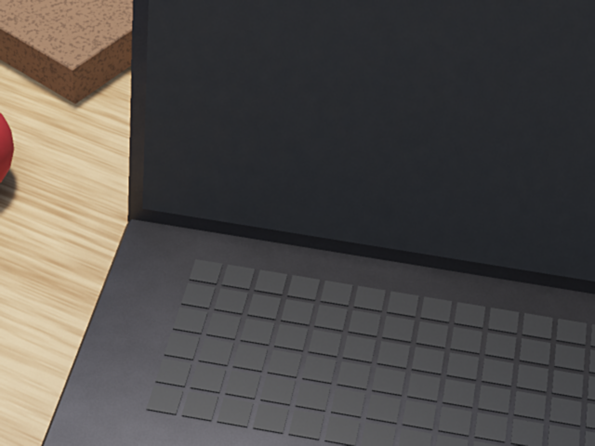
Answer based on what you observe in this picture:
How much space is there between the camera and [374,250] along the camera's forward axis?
0.85 m

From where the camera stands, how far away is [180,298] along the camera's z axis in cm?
82.4

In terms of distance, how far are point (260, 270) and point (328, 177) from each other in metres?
0.07

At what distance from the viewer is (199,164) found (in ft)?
2.75

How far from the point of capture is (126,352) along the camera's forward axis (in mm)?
795

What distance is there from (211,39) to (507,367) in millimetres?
240

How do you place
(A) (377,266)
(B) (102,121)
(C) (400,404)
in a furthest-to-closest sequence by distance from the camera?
(B) (102,121) → (A) (377,266) → (C) (400,404)

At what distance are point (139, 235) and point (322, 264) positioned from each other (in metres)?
0.11

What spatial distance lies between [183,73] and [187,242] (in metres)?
0.10

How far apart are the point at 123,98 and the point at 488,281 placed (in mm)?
280

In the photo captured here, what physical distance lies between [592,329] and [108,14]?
38.7 cm

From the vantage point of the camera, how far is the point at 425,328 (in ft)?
2.67

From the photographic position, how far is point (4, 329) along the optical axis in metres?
0.82

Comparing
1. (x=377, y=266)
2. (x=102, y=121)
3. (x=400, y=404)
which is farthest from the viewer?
(x=102, y=121)

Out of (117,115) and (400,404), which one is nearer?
(400,404)

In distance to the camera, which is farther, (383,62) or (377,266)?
(377,266)

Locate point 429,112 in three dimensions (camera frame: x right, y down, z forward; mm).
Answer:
(72, -60, 798)

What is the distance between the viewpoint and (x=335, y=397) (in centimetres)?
77.7

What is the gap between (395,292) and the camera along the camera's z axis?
832 mm

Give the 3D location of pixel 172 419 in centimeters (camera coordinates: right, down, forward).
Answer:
(-6.5, 10.3, 76.4)

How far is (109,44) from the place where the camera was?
0.95 meters

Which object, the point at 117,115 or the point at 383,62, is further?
the point at 117,115

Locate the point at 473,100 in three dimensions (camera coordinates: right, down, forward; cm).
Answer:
(9.5, -6.6, 79.0)
